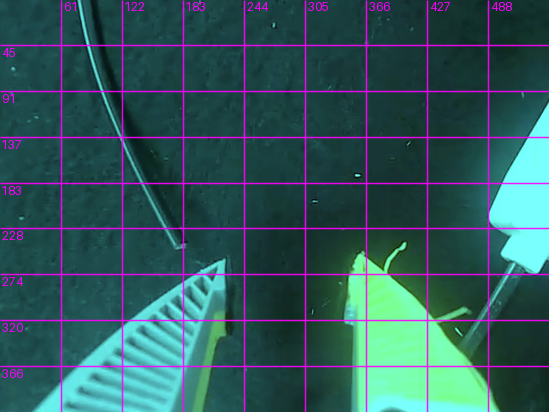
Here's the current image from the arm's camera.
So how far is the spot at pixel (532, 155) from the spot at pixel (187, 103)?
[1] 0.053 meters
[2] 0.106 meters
[2] 0.106 meters
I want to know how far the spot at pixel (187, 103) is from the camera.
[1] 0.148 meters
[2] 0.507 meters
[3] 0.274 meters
[1] 0.148 meters
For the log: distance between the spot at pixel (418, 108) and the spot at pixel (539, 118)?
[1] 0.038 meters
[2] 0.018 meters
[1] 0.038 meters
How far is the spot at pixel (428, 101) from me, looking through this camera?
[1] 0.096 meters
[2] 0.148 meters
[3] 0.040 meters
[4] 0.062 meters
[2] 0.148 meters
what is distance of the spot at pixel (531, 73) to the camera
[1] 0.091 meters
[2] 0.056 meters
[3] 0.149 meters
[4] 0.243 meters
[3] 0.149 meters
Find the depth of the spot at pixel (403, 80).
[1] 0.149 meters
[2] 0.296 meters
[1] 0.149 meters
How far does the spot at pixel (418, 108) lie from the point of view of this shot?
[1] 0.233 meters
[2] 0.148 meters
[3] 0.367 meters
[2] 0.148 meters
